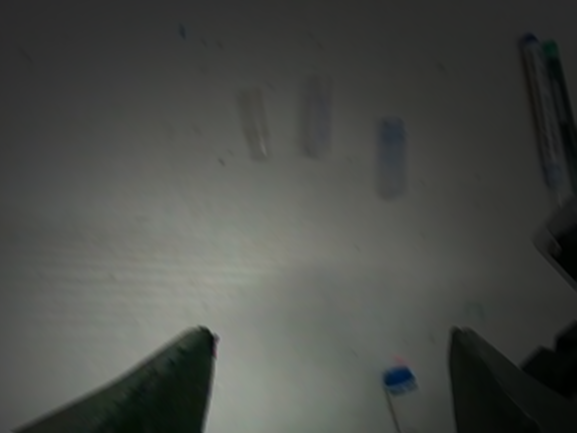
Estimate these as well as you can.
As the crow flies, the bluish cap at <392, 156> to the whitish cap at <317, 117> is 48 mm.
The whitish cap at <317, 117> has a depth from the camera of 316 mm.
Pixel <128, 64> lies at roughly 280 mm from the camera.
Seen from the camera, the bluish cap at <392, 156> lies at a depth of 332 mm.
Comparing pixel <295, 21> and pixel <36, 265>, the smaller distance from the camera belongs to pixel <36, 265>.
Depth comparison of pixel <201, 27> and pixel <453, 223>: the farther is pixel <453, 223>.
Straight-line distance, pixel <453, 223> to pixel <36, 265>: 215 mm.
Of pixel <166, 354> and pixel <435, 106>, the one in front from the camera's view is pixel <166, 354>.
